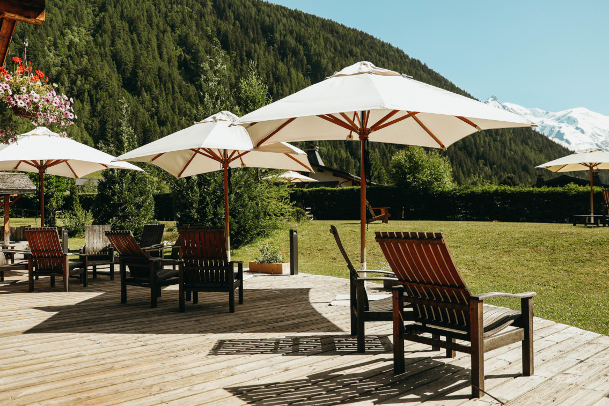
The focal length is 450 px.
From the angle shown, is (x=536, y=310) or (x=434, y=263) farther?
(x=536, y=310)

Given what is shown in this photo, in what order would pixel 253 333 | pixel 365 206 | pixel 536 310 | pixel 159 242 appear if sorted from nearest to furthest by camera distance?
pixel 253 333 → pixel 365 206 → pixel 536 310 → pixel 159 242

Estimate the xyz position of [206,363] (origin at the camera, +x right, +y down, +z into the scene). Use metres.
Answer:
(-0.78, 1.28, 3.62)

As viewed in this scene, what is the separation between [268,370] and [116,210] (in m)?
17.7

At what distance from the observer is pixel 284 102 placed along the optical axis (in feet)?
14.4

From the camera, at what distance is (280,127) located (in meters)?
5.75

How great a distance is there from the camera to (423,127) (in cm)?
595

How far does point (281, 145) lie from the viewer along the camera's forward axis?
6611 millimetres

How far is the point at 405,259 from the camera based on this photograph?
10.5 ft

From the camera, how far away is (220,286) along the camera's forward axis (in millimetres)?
5508

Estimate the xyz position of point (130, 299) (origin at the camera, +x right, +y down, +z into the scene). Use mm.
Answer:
(-2490, 1369, 6492)

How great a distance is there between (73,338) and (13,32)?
3.67 m

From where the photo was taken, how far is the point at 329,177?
47268 mm

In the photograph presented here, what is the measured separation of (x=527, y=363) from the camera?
10.7 feet

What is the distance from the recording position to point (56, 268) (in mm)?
7047

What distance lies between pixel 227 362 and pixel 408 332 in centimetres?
145

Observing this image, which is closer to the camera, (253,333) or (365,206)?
(253,333)

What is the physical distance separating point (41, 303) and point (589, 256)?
40.1 ft

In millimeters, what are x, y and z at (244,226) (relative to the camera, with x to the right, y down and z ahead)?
(-2014, 786, 15186)

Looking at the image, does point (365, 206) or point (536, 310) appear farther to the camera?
point (536, 310)

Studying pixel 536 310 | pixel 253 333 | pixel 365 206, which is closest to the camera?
pixel 253 333

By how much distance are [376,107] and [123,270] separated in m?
4.29

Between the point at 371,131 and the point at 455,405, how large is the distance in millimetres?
3442
